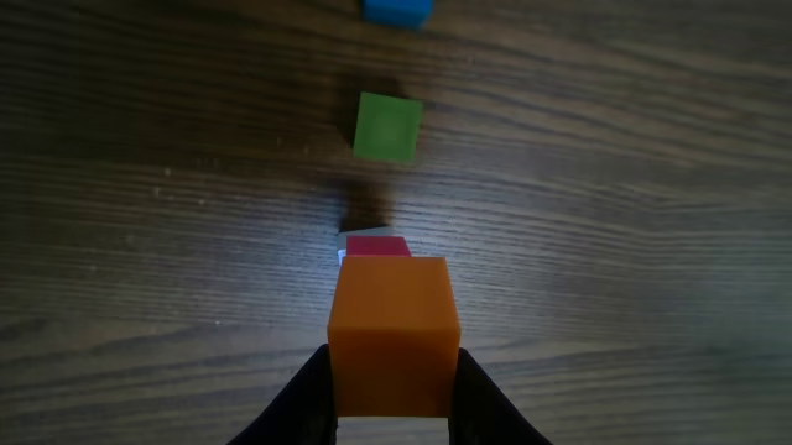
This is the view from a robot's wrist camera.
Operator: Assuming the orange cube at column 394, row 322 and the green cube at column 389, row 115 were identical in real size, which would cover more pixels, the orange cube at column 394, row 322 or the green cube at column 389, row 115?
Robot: The orange cube.
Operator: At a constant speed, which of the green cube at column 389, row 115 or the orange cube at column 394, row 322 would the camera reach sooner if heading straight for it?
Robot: The orange cube.
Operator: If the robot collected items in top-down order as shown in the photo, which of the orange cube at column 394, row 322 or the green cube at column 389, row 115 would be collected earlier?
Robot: The green cube.
